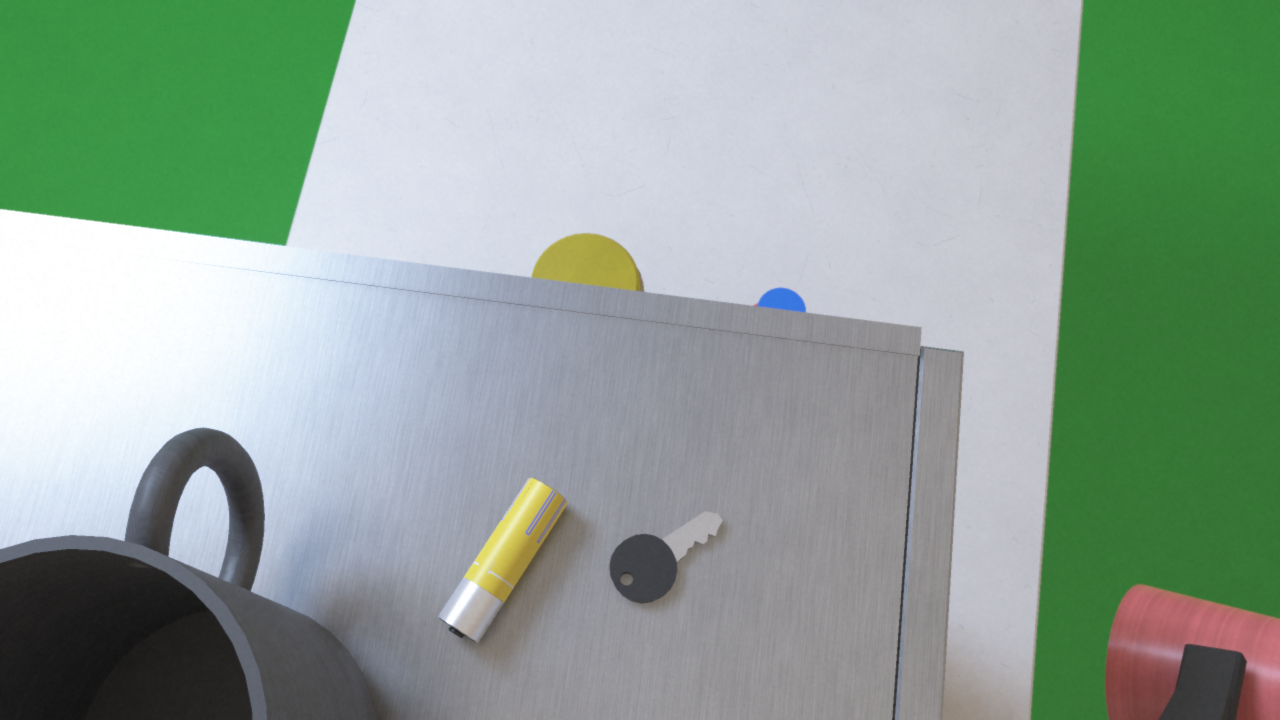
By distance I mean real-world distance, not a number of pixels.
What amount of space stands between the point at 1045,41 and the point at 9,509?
81.5 centimetres

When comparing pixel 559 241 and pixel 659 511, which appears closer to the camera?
pixel 659 511

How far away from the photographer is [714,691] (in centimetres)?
36.6

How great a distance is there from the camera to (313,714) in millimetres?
292

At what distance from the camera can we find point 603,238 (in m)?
0.785

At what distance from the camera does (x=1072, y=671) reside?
1663 mm

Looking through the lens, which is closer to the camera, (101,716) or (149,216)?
(101,716)

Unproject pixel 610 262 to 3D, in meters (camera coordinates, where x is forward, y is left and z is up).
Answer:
(0.780, 0.019, 0.062)

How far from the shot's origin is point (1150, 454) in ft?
5.760

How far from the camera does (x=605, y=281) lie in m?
0.776

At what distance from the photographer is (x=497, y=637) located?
37.1 cm

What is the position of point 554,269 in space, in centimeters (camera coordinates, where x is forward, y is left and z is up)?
(77.9, 5.4, 5.8)

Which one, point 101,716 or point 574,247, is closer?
point 101,716

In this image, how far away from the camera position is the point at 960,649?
80.6 centimetres

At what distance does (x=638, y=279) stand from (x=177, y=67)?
1.449 meters

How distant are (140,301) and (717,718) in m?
0.230

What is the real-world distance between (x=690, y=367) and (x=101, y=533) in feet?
0.628

